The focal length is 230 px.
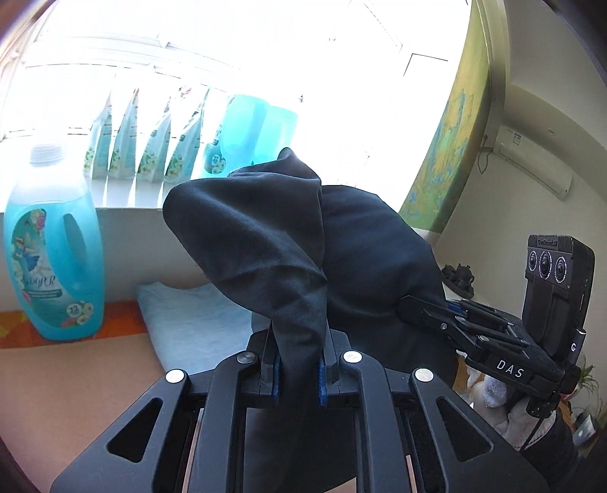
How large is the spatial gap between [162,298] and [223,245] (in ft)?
1.01

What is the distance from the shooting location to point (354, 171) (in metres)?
0.71

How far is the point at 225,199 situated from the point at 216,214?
0.02m

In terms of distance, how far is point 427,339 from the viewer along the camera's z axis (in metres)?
0.16

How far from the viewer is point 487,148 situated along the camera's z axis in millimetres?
1483

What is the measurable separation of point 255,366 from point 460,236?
226.4 cm

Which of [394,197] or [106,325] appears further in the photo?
[394,197]

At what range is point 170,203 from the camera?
0.10 m

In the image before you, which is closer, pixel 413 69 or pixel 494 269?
pixel 413 69

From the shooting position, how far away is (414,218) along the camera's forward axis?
1.04m

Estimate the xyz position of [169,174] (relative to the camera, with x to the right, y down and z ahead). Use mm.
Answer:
(-273, -164, 421)

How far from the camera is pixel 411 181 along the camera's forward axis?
2.563 feet

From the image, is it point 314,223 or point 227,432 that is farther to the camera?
point 314,223

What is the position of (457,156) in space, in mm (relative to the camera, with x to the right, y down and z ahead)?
(977, -588, 1111)

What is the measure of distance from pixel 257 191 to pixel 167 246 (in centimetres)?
30.3

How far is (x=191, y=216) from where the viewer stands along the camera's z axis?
0.10m

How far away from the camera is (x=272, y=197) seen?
0.12 meters

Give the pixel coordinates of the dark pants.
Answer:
[265,235]
